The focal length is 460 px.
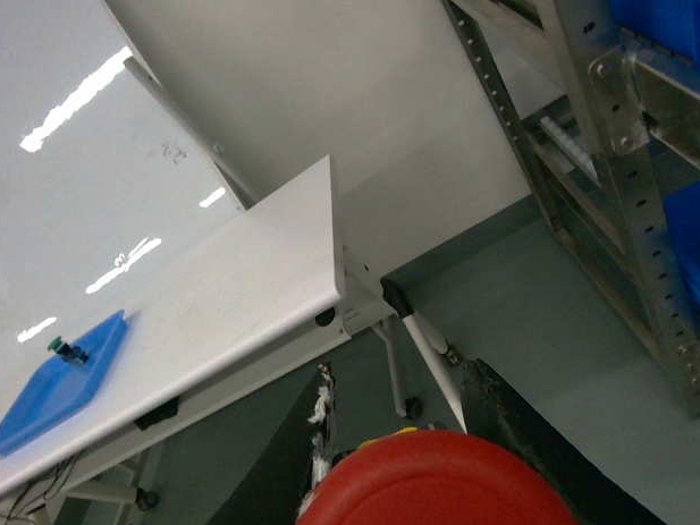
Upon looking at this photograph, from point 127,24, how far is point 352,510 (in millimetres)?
1379

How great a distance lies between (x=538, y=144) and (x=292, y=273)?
84.3 centimetres

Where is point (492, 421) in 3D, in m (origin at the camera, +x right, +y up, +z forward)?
(0.025, -0.028, 0.078)

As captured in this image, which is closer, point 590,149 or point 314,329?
point 590,149

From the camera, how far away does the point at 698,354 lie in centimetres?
76.1

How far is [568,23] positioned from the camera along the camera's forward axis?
0.46 metres

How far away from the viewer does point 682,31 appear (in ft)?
1.41

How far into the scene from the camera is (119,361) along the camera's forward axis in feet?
2.95

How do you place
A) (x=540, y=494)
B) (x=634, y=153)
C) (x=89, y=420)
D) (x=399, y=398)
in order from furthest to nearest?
(x=399, y=398) → (x=89, y=420) → (x=634, y=153) → (x=540, y=494)

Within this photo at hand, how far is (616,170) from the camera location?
55.9 cm

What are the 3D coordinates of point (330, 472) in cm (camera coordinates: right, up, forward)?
(-0.3, -3.1, 6.7)

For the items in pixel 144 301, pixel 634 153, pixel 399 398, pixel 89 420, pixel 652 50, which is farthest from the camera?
pixel 399 398

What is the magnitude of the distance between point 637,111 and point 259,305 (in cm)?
56.6

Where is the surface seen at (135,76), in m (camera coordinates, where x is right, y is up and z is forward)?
(-0.443, 0.385, 0.959)

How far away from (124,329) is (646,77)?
1005mm

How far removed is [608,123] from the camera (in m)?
0.52

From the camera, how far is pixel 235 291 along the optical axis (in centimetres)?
80.2

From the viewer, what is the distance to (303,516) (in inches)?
2.44

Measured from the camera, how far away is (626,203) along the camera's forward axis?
0.59 meters

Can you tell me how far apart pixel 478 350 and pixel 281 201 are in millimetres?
729

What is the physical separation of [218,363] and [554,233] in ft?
3.55

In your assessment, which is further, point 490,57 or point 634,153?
point 490,57
